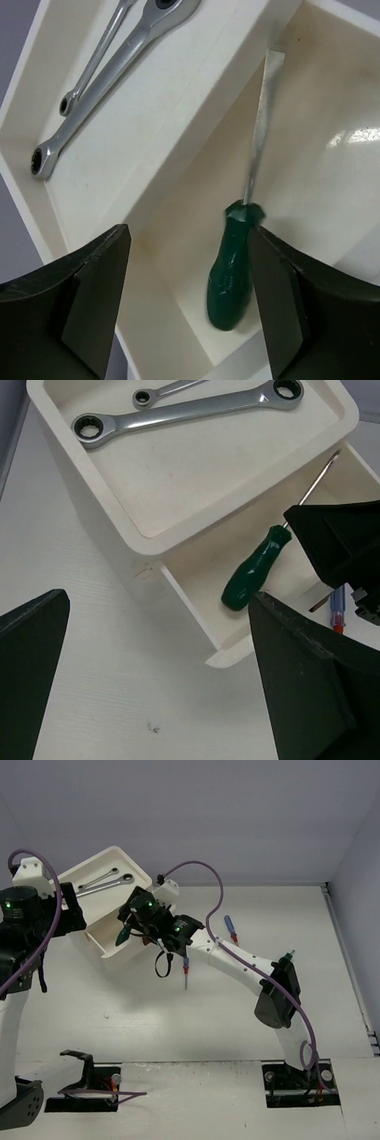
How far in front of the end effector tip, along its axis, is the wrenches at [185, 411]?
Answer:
Measured along the approach axis, the fingertips are short of the wrenches at [185, 411] by 24.5 cm.
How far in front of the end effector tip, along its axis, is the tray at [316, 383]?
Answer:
Measured along the approach axis, the fingertips are short of the tray at [316, 383] by 28.7 cm.
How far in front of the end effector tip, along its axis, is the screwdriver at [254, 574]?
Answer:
Measured along the approach axis, the fingertips are short of the screwdriver at [254, 574] by 13.3 cm.
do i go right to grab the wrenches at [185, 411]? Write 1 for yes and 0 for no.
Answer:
1
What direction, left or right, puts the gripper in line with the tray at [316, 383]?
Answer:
Horizontally, the tray at [316, 383] is offset from the gripper to the right.
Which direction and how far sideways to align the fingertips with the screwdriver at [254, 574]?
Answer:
Taken left-right from the claw, the screwdriver at [254, 574] is located 8.6 cm to the right.
